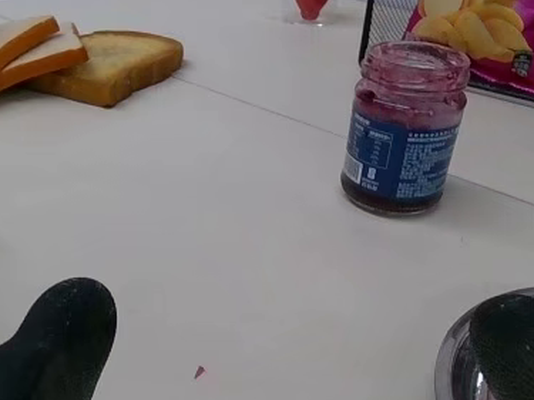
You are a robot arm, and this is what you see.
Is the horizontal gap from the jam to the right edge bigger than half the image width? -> no
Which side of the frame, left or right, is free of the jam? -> left
